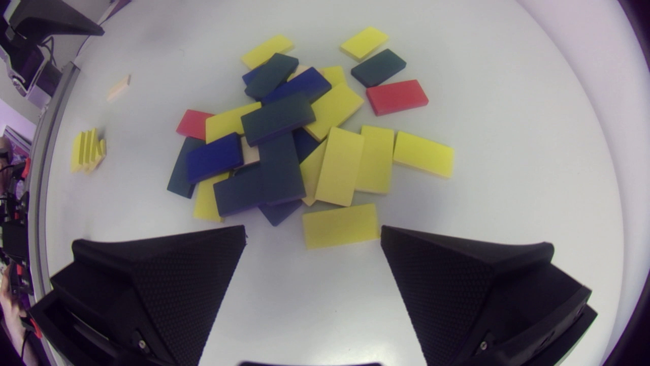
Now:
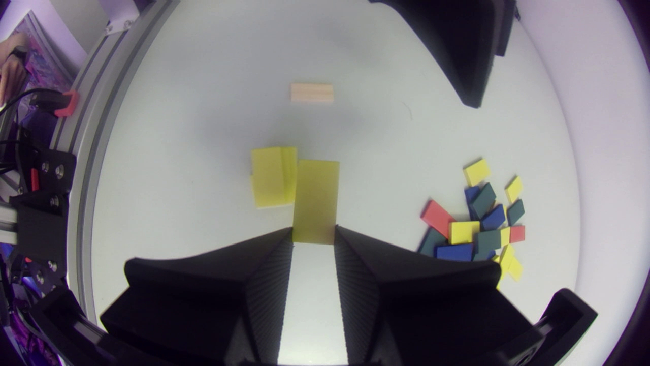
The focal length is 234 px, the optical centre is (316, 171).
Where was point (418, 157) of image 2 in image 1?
[182, 81]
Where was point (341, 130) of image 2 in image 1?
[128, 100]
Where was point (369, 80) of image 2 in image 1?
[156, 51]
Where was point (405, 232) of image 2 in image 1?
[163, 154]
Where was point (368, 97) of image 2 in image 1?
[151, 64]
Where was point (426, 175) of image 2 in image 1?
[188, 91]
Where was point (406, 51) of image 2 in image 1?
[198, 9]
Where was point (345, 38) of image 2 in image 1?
[151, 35]
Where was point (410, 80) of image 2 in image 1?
[193, 27]
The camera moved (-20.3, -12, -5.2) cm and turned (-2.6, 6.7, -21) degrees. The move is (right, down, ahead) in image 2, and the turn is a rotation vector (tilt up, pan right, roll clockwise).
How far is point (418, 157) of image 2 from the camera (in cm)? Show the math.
In image 1: (182, 81)
Lens distortion: too large to triangulate
Estimated depth ≈ 21.1 cm
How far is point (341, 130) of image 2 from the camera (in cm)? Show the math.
In image 1: (128, 100)
Lens distortion: too large to triangulate
Estimated depth ≈ 20.6 cm
